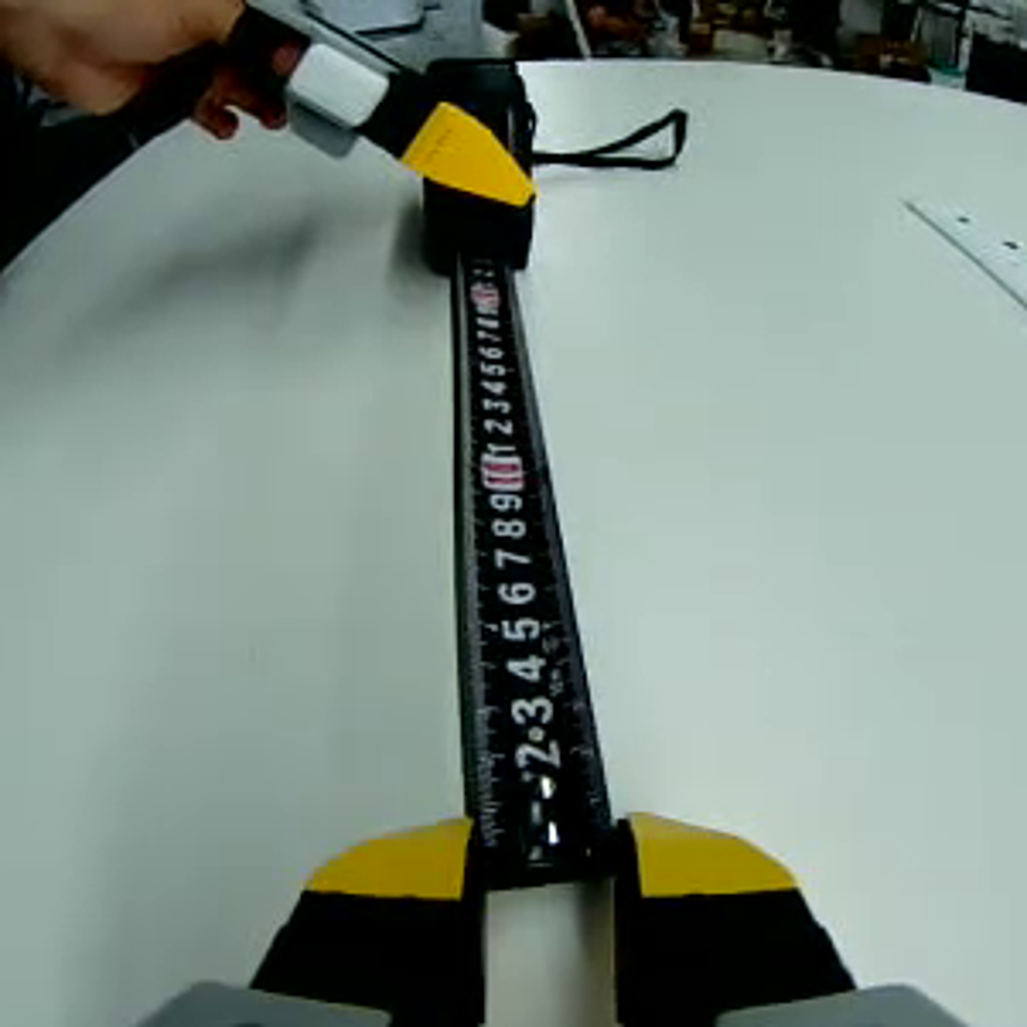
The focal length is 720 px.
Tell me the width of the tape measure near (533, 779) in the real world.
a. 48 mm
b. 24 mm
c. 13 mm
b.
